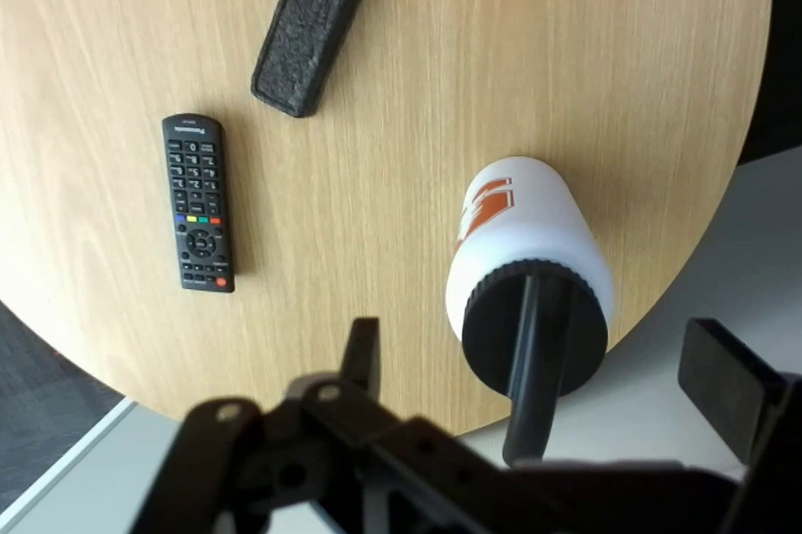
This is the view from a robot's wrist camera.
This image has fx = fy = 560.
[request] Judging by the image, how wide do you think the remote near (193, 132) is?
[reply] 4.8 cm
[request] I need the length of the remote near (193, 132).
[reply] 15.4 cm
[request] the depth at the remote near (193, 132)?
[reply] 46.0 cm
